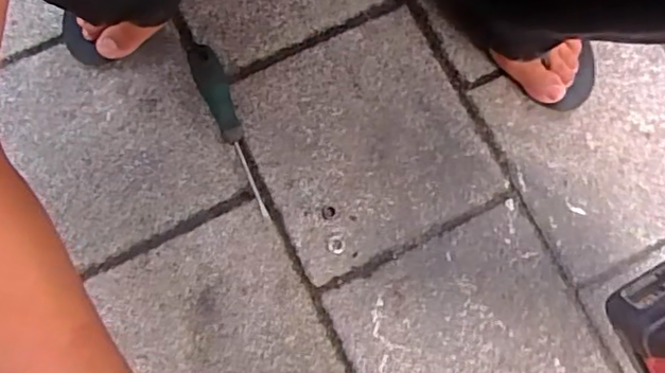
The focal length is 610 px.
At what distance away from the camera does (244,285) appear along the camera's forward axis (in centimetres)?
64.6

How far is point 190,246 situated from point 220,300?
6.5cm

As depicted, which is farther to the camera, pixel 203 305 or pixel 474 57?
pixel 474 57

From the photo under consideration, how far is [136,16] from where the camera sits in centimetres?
57.8

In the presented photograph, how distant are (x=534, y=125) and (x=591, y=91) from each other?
7.9 centimetres

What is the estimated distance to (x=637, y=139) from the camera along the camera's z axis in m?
0.717

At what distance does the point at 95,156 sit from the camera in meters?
0.644

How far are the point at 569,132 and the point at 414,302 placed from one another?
0.263 m

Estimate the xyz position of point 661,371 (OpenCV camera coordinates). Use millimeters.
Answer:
(215, 121, 428)

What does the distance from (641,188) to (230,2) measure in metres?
0.507

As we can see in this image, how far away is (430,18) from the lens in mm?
709

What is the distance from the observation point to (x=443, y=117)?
2.288 feet

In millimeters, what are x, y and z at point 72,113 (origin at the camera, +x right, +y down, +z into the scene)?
(-290, -81, 650)

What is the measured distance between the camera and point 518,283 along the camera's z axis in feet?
2.233

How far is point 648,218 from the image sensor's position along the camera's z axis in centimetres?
70.3

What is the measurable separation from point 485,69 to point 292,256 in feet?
1.008

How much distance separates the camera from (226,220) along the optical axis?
652 mm

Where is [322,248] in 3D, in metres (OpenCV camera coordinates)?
(-0.012, 0.066, 0.659)

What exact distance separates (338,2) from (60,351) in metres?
0.536

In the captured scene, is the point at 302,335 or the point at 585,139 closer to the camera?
the point at 302,335
